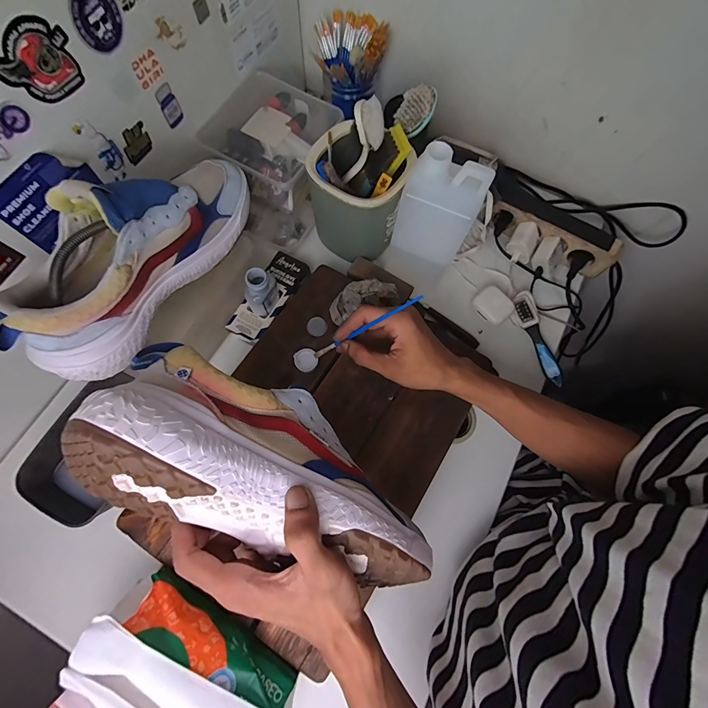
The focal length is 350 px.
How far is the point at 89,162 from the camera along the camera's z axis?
379 mm

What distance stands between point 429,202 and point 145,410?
0.338 meters

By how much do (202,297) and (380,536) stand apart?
0.416 metres

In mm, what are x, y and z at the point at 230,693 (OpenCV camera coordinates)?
(-109, 301, 309)

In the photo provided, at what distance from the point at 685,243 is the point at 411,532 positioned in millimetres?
873

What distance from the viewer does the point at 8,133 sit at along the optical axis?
0.307 metres

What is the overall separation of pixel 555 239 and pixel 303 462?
1.681 feet

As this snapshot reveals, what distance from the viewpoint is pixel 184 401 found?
23.3 centimetres

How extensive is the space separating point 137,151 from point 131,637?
51.5 centimetres

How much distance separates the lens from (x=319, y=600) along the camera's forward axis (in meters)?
0.222

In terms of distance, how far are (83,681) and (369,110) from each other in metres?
0.607

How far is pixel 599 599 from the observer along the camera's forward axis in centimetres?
23.9

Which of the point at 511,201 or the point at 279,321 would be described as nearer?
the point at 279,321

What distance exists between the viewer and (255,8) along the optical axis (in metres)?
0.482

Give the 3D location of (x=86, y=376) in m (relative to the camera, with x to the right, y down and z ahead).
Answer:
(-0.268, 0.022, 0.349)

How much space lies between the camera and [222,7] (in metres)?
0.433

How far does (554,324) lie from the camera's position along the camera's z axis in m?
0.539

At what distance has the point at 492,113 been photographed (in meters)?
0.569

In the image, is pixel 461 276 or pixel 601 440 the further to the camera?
pixel 461 276

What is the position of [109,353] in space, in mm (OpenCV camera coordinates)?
(-247, 0, 352)

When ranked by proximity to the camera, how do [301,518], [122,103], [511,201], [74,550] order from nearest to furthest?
[301,518] < [122,103] < [74,550] < [511,201]

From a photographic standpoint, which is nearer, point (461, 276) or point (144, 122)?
point (144, 122)

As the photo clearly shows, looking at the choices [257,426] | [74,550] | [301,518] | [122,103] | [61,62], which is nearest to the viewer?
[301,518]
